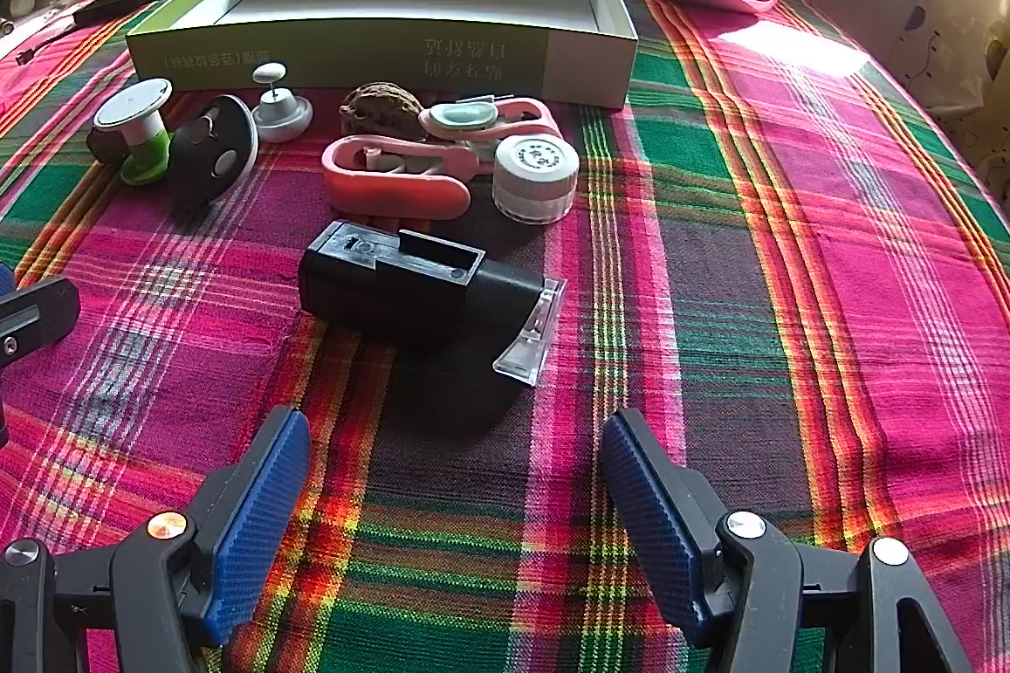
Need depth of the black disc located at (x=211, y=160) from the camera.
17.0 cm.

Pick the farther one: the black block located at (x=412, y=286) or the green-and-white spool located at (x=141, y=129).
The green-and-white spool.

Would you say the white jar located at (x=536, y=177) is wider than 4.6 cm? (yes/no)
No.

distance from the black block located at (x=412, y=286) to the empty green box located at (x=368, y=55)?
13.3 cm.

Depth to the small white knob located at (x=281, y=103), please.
18.7 cm.

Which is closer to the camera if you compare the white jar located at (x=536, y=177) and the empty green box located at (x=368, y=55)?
The white jar.

